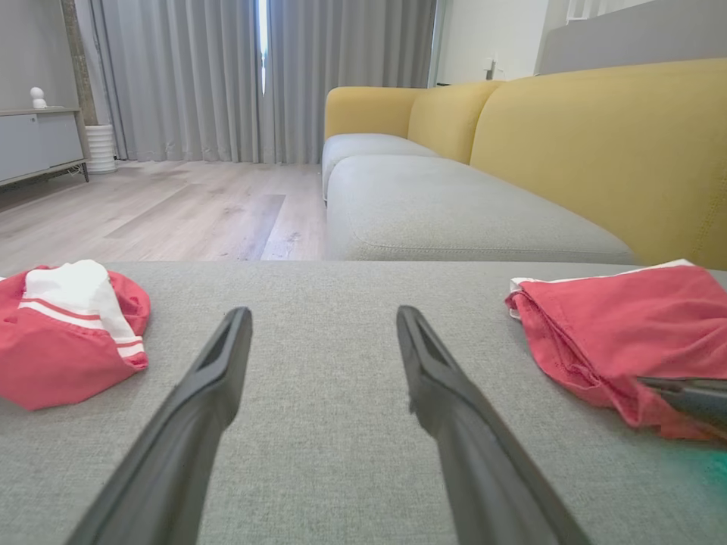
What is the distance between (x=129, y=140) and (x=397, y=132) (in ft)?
8.323

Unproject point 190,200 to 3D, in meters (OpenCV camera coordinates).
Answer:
(-1.030, -0.430, 2.126)

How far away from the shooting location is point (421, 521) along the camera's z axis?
0.181 metres

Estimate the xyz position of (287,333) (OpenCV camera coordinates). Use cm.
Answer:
(-6.4, 5.1, 30.5)

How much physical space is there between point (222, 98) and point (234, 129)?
281 millimetres

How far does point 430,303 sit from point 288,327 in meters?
0.140

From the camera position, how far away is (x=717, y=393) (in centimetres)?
21.6

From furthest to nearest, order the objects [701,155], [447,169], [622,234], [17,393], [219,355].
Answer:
1. [447,169]
2. [622,234]
3. [701,155]
4. [17,393]
5. [219,355]

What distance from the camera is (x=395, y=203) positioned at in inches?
32.62

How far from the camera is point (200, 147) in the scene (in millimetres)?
3462

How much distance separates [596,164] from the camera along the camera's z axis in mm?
930

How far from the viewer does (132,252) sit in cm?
139.6

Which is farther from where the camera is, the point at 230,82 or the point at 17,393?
the point at 230,82

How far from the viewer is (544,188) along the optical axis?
3.697 feet

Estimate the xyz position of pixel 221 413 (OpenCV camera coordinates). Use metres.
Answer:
(-0.030, 0.030, 0.074)

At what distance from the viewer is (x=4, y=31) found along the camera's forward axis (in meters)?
2.024

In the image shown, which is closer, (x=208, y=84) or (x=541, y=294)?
(x=541, y=294)

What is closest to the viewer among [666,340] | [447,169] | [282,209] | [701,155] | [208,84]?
[666,340]

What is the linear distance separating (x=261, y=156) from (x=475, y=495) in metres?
3.831

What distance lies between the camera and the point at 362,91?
8.867ft

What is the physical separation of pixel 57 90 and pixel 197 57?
46.27 inches

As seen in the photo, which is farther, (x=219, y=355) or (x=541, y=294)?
(x=541, y=294)

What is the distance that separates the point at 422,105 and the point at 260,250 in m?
1.605
